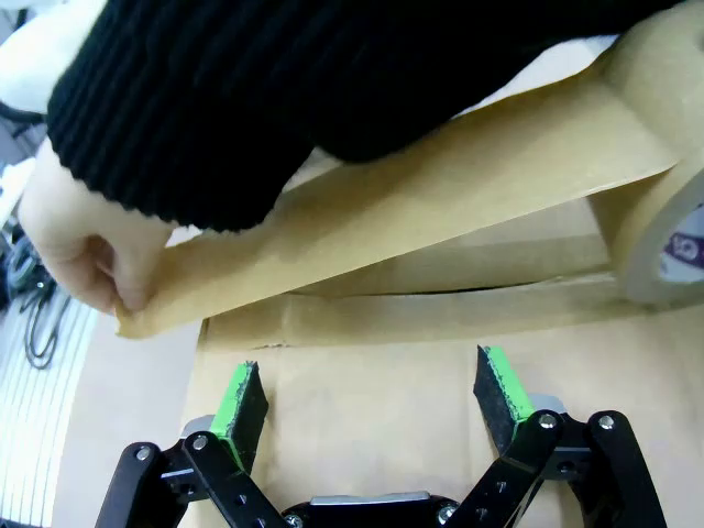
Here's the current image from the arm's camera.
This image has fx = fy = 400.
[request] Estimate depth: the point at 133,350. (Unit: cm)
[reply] It's roughly 31cm from the lens.
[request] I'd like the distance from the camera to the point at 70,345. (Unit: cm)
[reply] Somewhere near 51cm.
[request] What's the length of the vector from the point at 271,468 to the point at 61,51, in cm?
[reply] About 54cm, straight-line.
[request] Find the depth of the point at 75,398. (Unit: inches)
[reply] The depth is 12in.
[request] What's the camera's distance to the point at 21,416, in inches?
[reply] Roughly 18in.
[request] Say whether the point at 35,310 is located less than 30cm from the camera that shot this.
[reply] No.
